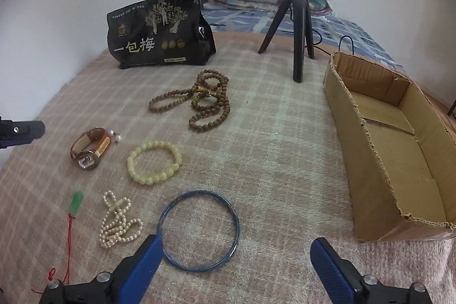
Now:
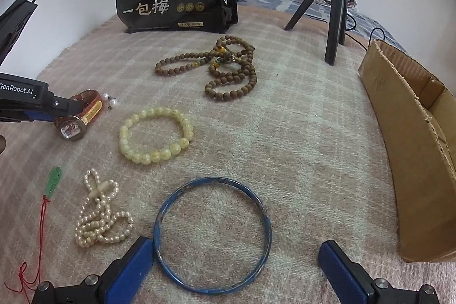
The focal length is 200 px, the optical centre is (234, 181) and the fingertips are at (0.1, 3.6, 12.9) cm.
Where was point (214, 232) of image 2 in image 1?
[200, 228]
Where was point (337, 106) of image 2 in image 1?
[297, 121]
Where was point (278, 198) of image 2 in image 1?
[245, 200]
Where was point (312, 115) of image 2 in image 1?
[274, 134]
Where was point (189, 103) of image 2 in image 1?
[177, 135]
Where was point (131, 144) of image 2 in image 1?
[137, 170]
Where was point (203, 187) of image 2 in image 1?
[191, 198]
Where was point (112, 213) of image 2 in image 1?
[127, 220]
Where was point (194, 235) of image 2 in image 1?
[186, 231]
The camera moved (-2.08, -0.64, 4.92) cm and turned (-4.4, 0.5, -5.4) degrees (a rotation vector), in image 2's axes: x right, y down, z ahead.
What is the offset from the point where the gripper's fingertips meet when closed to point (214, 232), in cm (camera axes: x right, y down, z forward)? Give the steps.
Match in image 1: (200, 228)
Lens distortion: small
With the camera's turn undone = (200, 228) rotated by (4.4, -0.5, 5.4) degrees = (195, 209)
Parallax in y = 209 - 232 = -23 px
Pixels from centre = 209 - 181 = 28 px
Depth = (focal length * move down - pixels from centre * move ahead) / parallax = (200 * (-0.64) - 28 * 4.92) / (-23) = (-128 - 137.76) / (-23) = -265.76 / (-23) = 11.6 cm
Right of the camera = (x - centre x) * depth / focal length = (214 - 234) * 11.6 / 200 = -1.2 cm
Down from the camera = (y - centre y) * depth / focal length = (232 - 181) * 11.6 / 200 = 3.0 cm
Offset = (right, down, depth) - fingertips = (-1.2, 3.0, 11.6) - (0.1, 3.6, 12.9) = (-1.3, -0.6, -1.3) cm
Is that point where the fingertips would close? yes
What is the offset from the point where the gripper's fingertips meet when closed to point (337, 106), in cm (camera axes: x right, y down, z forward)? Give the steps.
Match in image 1: (297, 121)
Lens distortion: too large to triangulate
Depth: about 16.8 cm
Right of the camera: about 10.1 cm
Down from the camera: about -7.4 cm
Offset = (right, down, depth) - fingertips = (10.1, -7.4, 16.8) - (0.1, 3.6, 12.9) = (10.0, -11.0, 3.9) cm
Is that point where the fingertips would close? no
